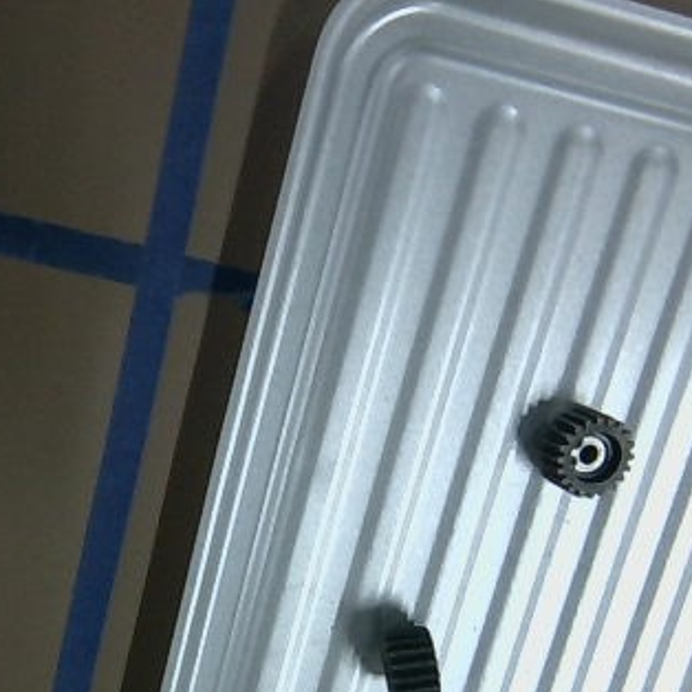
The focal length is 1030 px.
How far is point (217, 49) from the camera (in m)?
0.237
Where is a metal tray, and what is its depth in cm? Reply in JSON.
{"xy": [649, 217], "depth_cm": 25.2}
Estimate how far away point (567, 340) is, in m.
0.258
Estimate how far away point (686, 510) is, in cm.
27.2
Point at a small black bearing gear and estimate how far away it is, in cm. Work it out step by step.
Location: (580, 448)
Edge pixels: (527, 426), (625, 471)
Span in the image = √((625 - 527)² + (471 - 426)²) = 108 px
True span ≈ 2.6 cm
Depth = focal length · true span / span in the image = 1030 · 2.6 / 108 = 24.8 cm
